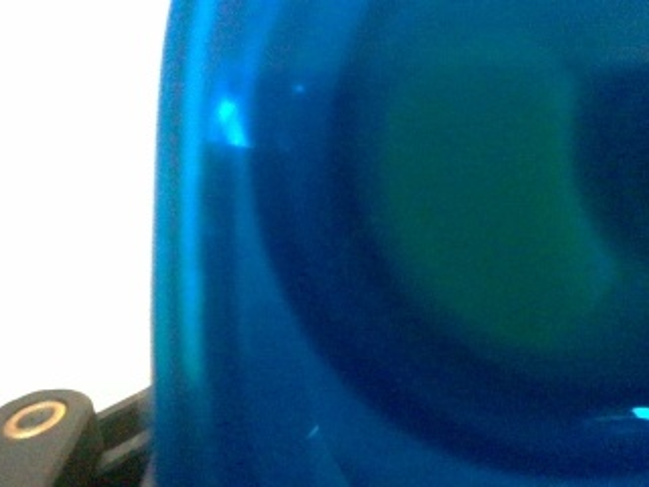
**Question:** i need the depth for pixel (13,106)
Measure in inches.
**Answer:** 8.0 in

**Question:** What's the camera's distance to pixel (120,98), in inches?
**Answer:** 7.8 in

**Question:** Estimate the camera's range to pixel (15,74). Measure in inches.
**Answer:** 8.1 in

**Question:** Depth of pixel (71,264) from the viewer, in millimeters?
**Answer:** 197 mm

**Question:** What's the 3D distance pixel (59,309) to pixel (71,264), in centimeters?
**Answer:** 2.0 cm

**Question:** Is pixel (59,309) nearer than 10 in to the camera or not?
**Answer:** Yes

